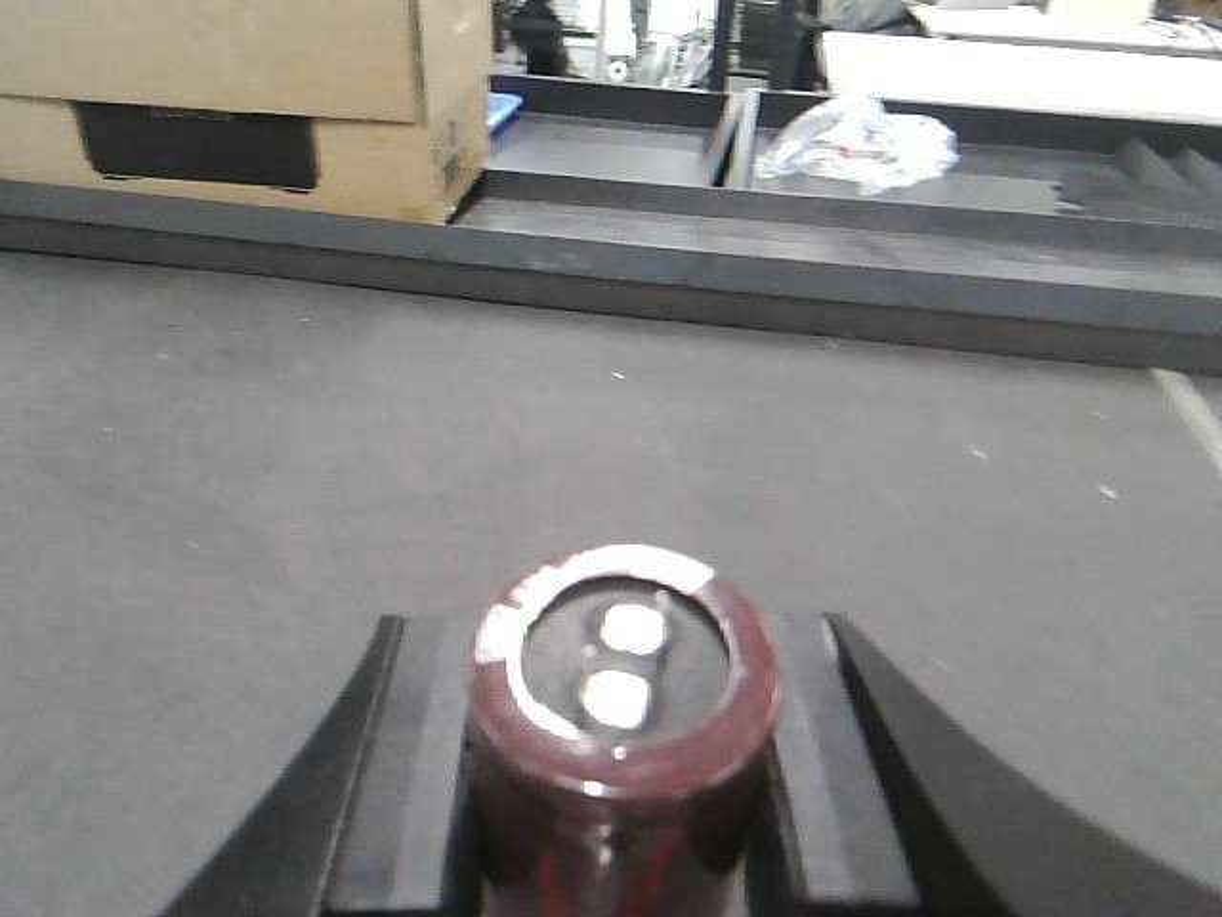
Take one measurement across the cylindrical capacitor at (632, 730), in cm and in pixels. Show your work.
Real span: about 2.8 cm
Edges: (472, 730), (772, 730)
Span in pixels = 772 - 472 = 300 px
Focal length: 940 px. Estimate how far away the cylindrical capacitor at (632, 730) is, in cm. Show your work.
Distance = focal length * real span / span in pixels = 940 * 2.8 / 300 = 8.8 cm
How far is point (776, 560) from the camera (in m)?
0.641
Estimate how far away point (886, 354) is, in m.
0.882
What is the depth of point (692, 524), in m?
0.670
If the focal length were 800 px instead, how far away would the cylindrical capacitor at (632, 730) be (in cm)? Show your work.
Distance = focal length * real span / span in pixels = 800 * 2.8 / 300 = 7.5 cm
